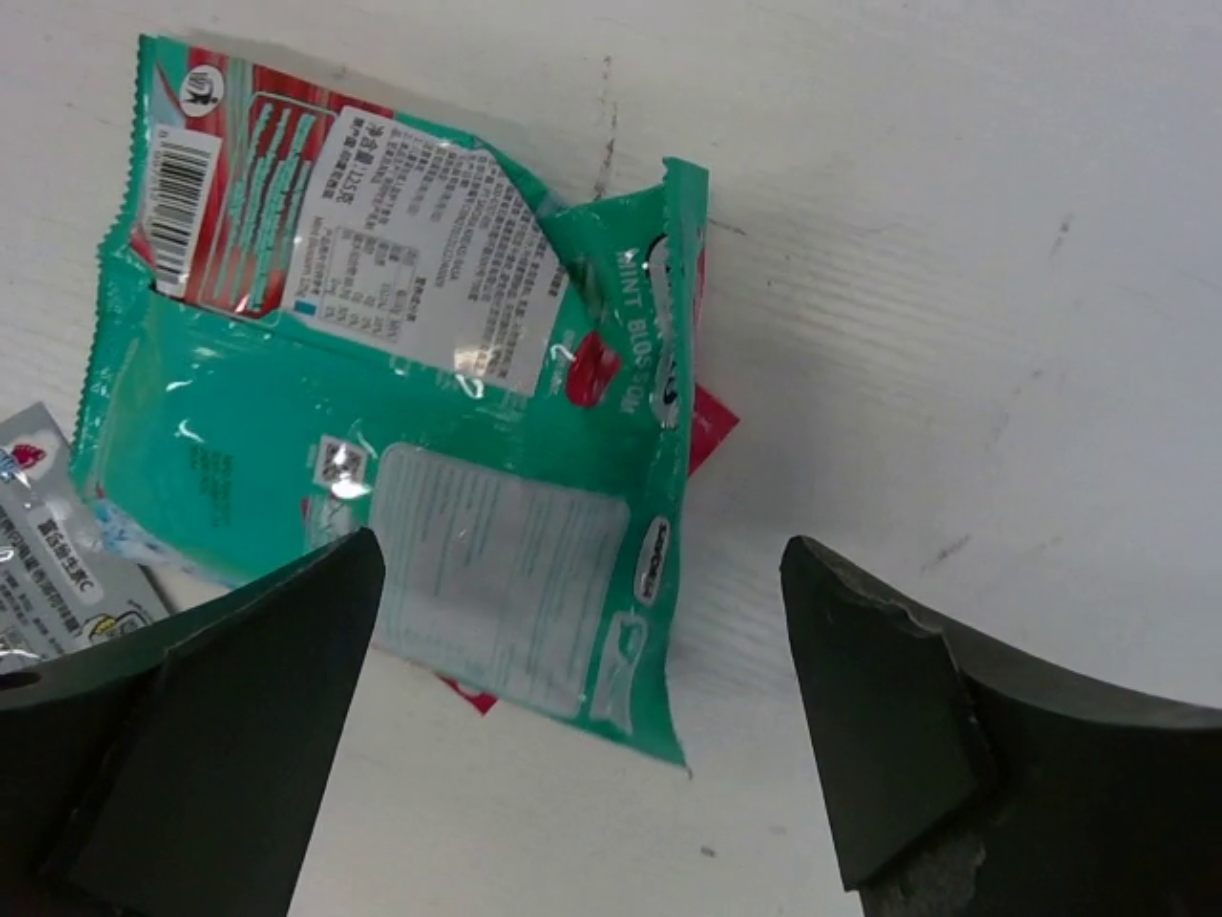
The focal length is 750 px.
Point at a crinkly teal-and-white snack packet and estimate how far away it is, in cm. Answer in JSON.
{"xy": [401, 459], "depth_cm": 16.7}
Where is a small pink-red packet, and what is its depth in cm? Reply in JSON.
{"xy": [709, 425], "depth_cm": 18.5}
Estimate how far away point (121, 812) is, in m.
0.071
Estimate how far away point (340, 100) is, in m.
0.164
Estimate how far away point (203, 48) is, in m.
0.183
